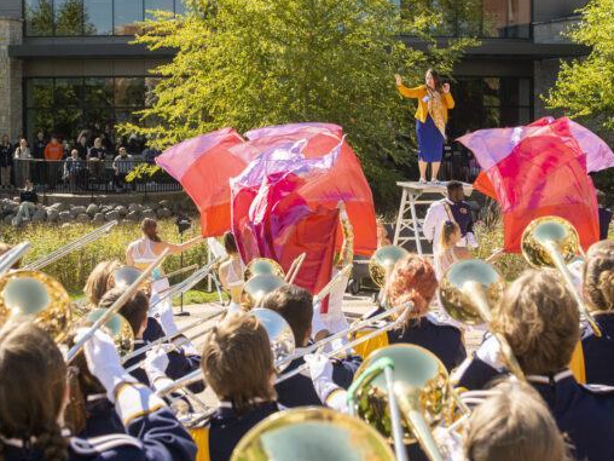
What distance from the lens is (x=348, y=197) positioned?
9.90 metres

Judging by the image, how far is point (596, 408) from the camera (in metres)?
3.23

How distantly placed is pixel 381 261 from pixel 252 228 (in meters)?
3.39

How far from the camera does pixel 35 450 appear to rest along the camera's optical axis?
2.52m

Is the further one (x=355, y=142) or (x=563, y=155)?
(x=355, y=142)

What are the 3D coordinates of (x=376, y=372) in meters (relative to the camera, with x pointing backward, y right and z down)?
(-2.94, 0.20, 0.41)

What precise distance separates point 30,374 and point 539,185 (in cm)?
963

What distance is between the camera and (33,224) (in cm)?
2358

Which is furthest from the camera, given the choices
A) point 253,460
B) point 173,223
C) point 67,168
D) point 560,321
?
point 67,168

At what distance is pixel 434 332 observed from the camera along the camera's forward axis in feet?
16.7

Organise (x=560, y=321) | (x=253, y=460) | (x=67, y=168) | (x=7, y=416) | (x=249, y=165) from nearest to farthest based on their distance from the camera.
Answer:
(x=253, y=460), (x=7, y=416), (x=560, y=321), (x=249, y=165), (x=67, y=168)

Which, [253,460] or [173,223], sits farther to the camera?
[173,223]

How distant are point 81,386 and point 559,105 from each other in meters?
28.1

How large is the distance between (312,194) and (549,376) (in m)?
6.42

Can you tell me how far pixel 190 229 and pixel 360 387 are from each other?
59.2 feet

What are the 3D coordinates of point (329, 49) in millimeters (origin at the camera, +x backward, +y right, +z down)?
(-24482, 551, -4469)

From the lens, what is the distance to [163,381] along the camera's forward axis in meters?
3.23

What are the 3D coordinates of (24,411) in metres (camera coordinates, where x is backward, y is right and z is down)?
(-2.47, -0.69, 0.44)

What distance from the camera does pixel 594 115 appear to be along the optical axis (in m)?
31.0

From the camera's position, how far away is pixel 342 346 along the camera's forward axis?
4094mm

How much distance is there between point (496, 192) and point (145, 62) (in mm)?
23505

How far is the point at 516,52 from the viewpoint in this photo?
34.3 m

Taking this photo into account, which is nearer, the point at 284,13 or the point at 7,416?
the point at 7,416
